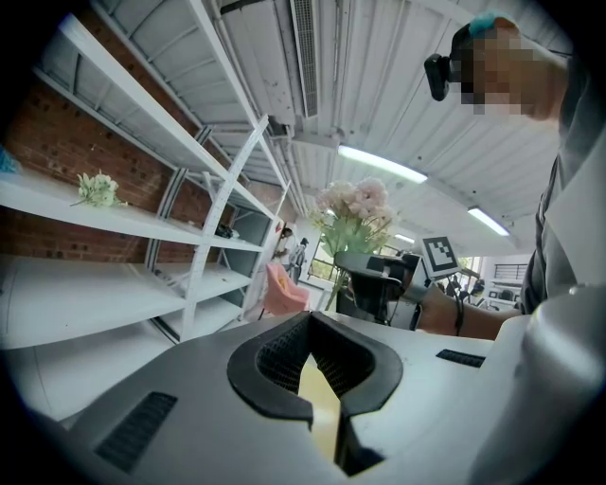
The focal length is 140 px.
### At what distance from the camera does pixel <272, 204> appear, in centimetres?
179.7

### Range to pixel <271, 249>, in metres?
2.111

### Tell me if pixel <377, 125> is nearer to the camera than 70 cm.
no

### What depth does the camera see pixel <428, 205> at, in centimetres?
240.7

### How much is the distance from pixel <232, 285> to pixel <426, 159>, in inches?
112.7

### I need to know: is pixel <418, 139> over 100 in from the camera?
no

